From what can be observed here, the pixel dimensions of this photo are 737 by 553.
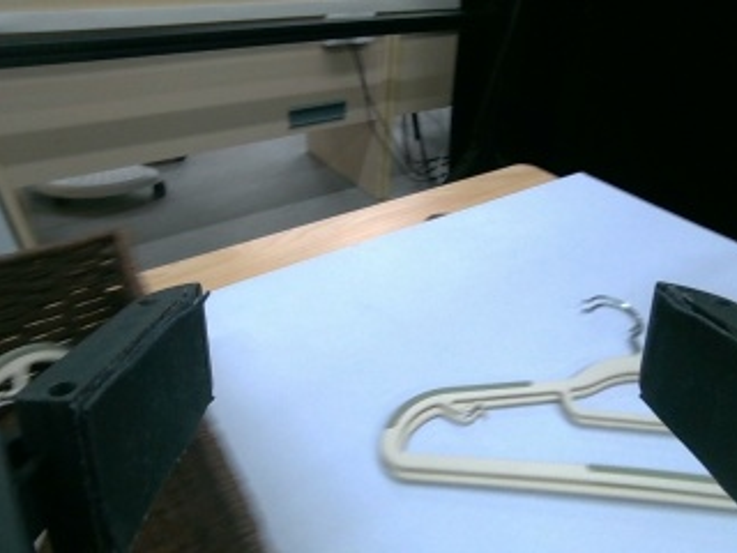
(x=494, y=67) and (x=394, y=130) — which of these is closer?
(x=494, y=67)

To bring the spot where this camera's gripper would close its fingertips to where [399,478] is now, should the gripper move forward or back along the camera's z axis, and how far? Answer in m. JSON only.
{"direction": "forward", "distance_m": 0.210}

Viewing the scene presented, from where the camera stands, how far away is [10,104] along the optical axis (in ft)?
3.87

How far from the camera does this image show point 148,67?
130.1 cm

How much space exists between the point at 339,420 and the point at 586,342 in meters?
0.23

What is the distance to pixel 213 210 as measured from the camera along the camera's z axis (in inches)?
71.85

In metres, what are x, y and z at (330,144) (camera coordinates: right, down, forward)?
(-0.161, -0.560, 2.112)

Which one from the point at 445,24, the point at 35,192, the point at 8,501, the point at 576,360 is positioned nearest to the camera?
the point at 8,501

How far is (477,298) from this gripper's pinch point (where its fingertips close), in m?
0.38

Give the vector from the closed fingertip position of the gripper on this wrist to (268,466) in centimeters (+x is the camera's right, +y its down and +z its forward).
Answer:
(-7.7, 11.7, 21.4)

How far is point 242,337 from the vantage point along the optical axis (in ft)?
1.40

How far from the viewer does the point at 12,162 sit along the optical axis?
1.24 m

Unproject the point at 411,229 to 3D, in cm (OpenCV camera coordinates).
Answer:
(5.0, -5.5, 58.3)

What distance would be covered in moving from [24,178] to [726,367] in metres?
1.54

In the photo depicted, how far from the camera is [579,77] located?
4.068ft

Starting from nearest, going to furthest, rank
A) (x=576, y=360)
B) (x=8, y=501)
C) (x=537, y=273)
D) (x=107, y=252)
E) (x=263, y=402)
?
1. (x=8, y=501)
2. (x=107, y=252)
3. (x=263, y=402)
4. (x=576, y=360)
5. (x=537, y=273)

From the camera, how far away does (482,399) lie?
37.6 cm

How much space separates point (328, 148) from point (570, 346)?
1.85 m

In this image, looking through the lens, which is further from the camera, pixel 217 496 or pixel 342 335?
pixel 342 335

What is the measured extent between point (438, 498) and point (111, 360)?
288 mm

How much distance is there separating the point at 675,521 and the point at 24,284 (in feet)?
1.42

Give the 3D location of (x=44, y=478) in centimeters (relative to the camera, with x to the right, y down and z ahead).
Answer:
(-3.9, 2.5, 6.1)

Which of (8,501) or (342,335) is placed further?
(342,335)

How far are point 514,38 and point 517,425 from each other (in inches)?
50.39

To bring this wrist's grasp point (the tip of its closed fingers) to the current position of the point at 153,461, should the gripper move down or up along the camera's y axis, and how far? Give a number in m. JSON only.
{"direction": "down", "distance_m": 0.020}

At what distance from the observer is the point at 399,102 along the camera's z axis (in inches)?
70.07

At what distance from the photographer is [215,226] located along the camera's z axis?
1.74 meters
